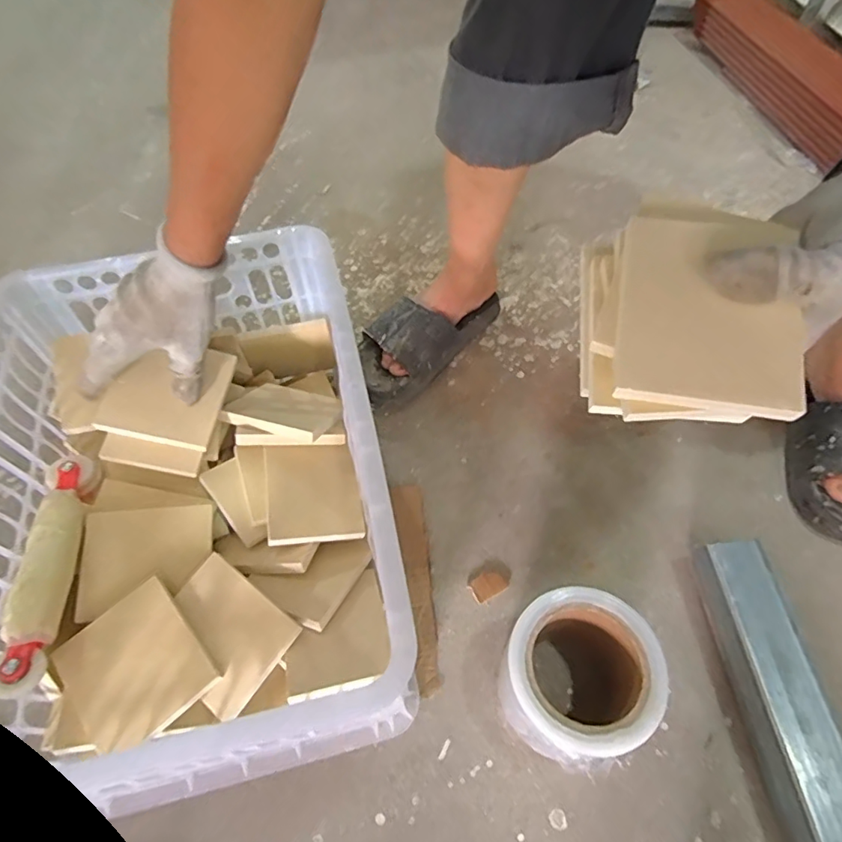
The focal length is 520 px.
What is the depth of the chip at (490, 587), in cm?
50.6
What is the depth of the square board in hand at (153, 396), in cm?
46.4
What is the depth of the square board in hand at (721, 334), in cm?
24.7
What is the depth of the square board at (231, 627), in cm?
38.8
